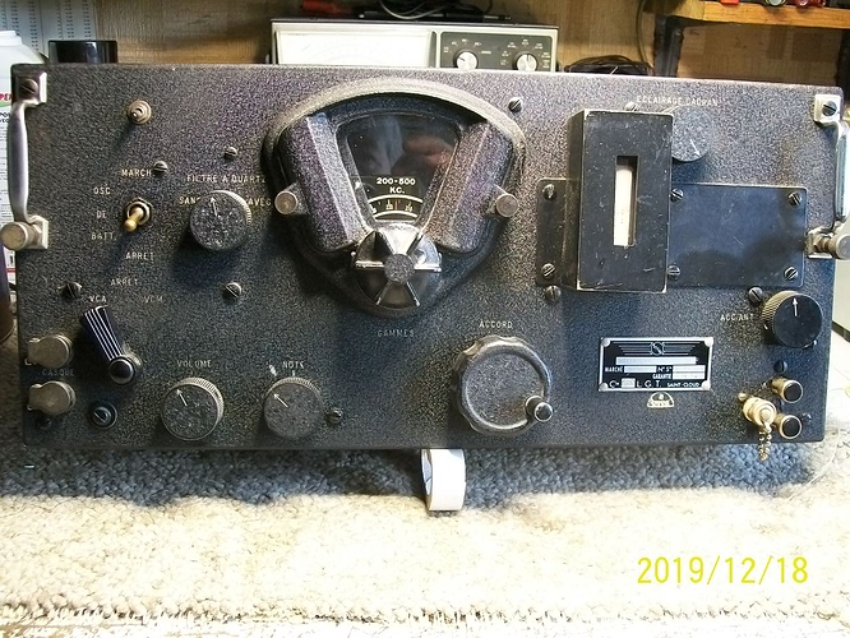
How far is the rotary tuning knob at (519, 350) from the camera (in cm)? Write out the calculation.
Edges: (503, 336), (503, 436)
True size ≈ 5.5 cm
Apparent size = 436 - 336 = 100 px
Focal length ≈ 890 px
Distance = focal length * true size / apparent size = 890 * 5.5 / 100 = 49.0 cm
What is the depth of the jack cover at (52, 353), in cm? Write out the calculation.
Edges: (27, 351), (72, 351)
True size ≈ 2.5 cm
Apparent size = 72 - 27 = 45 px
Distance = focal length * true size / apparent size = 890 * 2.5 / 45 = 49.4 cm
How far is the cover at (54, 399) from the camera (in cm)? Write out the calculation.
Edges: (27, 398), (75, 398)
True size ≈ 2.7 cm
Apparent size = 75 - 27 = 48 px
Distance = focal length * true size / apparent size = 890 * 2.7 / 48 = 50.1 cm
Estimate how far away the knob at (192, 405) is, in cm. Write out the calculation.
Edges: (190, 377), (190, 441)
True size ≈ 3.5 cm
Apparent size = 441 - 377 = 64 px
Distance = focal length * true size / apparent size = 890 * 3.5 / 64 = 48.7 cm
